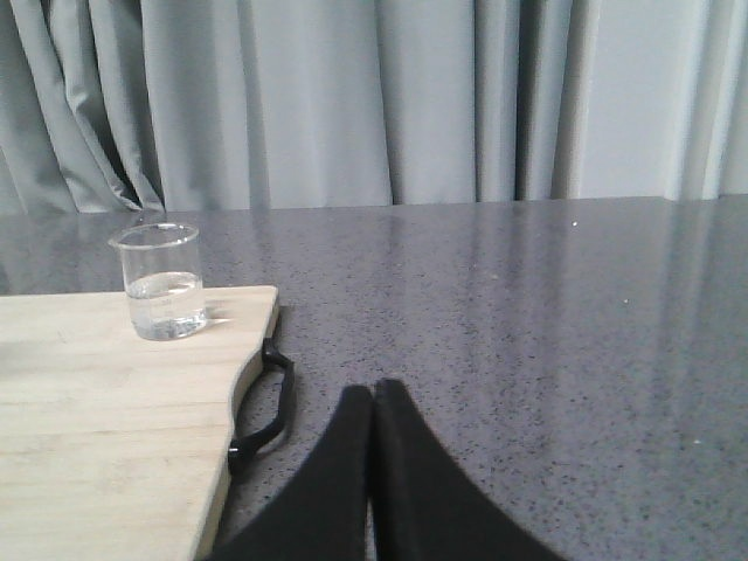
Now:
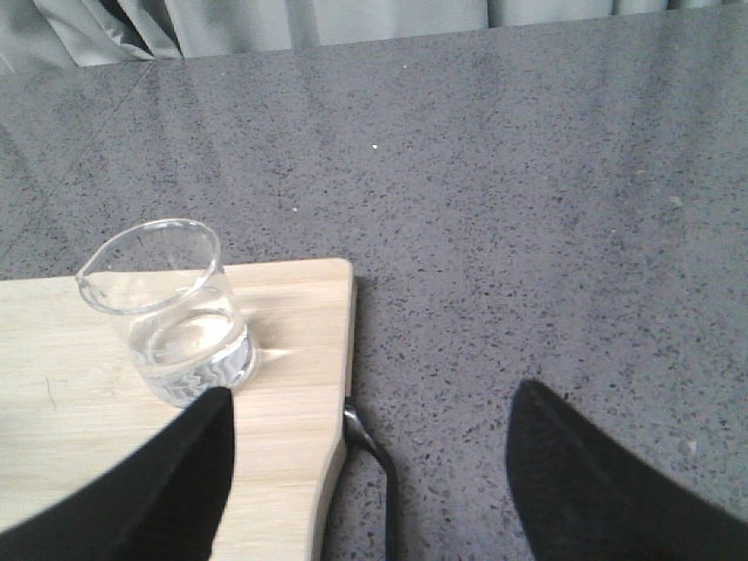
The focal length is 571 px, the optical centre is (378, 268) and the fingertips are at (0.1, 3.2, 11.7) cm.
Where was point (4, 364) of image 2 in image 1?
[27, 327]
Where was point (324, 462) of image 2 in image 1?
[246, 357]
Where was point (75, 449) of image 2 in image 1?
[78, 356]
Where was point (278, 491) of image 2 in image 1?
[216, 366]
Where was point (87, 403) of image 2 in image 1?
[87, 341]
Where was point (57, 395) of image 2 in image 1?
[66, 338]
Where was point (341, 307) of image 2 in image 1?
[267, 303]
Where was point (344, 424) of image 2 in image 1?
[262, 348]
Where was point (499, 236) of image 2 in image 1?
[380, 289]
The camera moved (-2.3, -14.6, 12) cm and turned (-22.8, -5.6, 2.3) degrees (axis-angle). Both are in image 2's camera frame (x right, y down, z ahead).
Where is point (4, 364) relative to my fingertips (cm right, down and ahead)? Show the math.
In image 1: (27, 327)
Lens distortion: small
With the camera's turn undone = (27, 327) rotated by (22.8, 5.6, -2.3) degrees = (88, 111)
Shift in y = 111 - 364 = -253 px
Pixels from centre = 111 - 268 = -157 px
Depth = (focal length · move down - pixels from centre · move ahead) / shift = (571 · (-14.6) - (-157) · 12) / (-253) = (-8336.6 - (-1884)) / (-253) = -6452.6 / (-253) = 25.5 cm
Right of the camera ≈ -16.5 cm
Down from the camera ≈ 4.2 cm
Offset = (right, down, depth) - fingertips = (-16.5, 4.2, 25.5) - (0.1, 3.2, 11.7) = (-16.6, 1.0, 13.8) cm
Would closing now pinch that exact spot? no
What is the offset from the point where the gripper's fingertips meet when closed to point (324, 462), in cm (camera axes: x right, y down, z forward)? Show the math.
In image 1: (246, 357)
Lens distortion: small
With the camera's turn undone = (246, 357) rotated by (22.8, 5.6, -2.3) degrees = (302, 131)
Shift in y = 131 - 462 = -331 px
Pixels from centre = 131 - 268 = -137 px
Depth = (focal length · move down - pixels from centre · move ahead) / shift = (571 · (-14.6) - (-137) · 12) / (-331) = (-8336.6 - (-1644)) / (-331) = -6692.6 / (-331) = 20.2 cm
Right of the camera = (x - centre x) · depth / focal length = (324 - 378) · 20.2 / 571 = -1.9 cm
Down from the camera = (y - centre y) · depth / focal length = (462 - 268) · 20.2 / 571 = 6.9 cm
Offset = (right, down, depth) - fingertips = (-1.9, 6.9, 20.2) - (0.1, 3.2, 11.7) = (-2.0, 3.7, 8.5) cm
Would closing now pinch that exact spot? no
